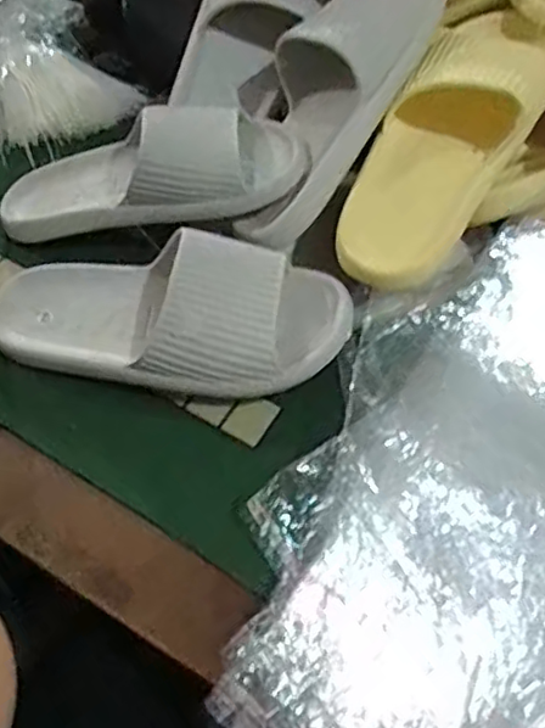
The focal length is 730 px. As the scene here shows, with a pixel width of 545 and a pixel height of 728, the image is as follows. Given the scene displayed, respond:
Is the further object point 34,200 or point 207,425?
point 34,200

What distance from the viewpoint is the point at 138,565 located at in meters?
0.470

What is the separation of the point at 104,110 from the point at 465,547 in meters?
0.517

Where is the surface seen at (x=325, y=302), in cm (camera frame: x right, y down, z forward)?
(3.7, -4.5, 52.2)

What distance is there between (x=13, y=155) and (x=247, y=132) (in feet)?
0.822

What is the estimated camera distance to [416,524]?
465 mm

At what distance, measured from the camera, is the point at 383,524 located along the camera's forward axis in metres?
0.463

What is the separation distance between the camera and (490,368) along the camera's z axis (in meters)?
0.518

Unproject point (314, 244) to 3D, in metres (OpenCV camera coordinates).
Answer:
(0.032, -0.093, 0.559)

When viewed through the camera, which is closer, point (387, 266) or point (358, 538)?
point (358, 538)

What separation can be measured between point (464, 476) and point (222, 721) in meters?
0.207

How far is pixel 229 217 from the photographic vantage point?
0.569 meters

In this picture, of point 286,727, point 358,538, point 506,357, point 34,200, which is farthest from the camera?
point 34,200

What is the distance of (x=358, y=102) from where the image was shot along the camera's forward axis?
54.5 centimetres

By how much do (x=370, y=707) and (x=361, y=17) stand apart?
48.2cm

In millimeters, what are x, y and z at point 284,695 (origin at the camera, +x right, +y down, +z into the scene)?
(5, 184, 420)

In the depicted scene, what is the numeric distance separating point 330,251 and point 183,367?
15.2 cm

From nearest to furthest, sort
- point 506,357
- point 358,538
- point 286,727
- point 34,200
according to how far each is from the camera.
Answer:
point 286,727 < point 358,538 < point 506,357 < point 34,200

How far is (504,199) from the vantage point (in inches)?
21.49

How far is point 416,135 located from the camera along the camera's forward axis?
55.0 centimetres

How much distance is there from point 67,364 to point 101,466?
0.080 m

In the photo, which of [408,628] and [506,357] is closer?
[408,628]

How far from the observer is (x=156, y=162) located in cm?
53.3
